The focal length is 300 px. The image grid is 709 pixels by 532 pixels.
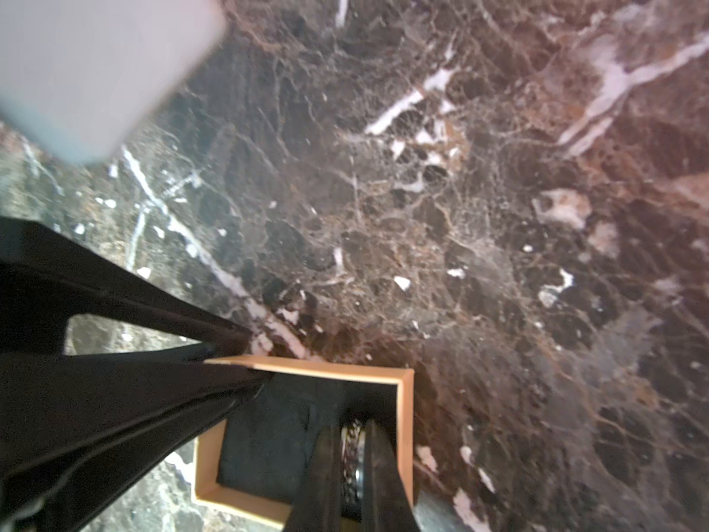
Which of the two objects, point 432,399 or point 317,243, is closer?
point 432,399

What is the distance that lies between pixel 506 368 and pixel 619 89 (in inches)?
3.72

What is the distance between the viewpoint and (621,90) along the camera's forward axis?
10.3 centimetres

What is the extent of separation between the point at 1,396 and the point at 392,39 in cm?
16.1

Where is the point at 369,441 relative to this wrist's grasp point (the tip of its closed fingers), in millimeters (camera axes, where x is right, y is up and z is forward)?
(7, 6, -9)

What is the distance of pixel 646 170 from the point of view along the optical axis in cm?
9.8

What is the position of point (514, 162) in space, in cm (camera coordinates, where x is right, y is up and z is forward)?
(5.8, 3.5, 11.1)

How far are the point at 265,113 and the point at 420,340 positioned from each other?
12.7 cm

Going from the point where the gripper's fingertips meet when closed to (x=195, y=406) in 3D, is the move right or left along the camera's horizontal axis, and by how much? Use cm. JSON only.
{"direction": "left", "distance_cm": 4.4}

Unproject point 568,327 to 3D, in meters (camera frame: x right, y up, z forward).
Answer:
(0.069, -0.019, 0.098)

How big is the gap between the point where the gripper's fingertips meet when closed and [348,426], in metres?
0.005

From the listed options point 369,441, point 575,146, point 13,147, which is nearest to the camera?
point 369,441

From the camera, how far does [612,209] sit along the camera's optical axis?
0.10m

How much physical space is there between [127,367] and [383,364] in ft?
0.27

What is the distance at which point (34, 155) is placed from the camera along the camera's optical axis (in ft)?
0.72

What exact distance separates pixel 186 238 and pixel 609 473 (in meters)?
0.19

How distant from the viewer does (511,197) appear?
109 millimetres

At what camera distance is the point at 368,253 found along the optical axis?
124mm

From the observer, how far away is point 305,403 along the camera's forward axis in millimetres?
107

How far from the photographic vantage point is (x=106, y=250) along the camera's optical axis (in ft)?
0.58

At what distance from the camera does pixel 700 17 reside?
99 millimetres

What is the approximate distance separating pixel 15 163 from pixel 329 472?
1.070ft

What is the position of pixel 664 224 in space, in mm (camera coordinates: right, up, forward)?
(94, 12, 94)

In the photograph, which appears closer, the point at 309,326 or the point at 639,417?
the point at 639,417

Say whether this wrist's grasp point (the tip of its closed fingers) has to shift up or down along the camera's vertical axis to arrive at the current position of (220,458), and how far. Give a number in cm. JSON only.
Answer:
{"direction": "down", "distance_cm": 1.7}

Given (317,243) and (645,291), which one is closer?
(645,291)

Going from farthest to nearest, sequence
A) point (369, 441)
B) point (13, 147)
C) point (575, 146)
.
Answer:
point (13, 147)
point (575, 146)
point (369, 441)
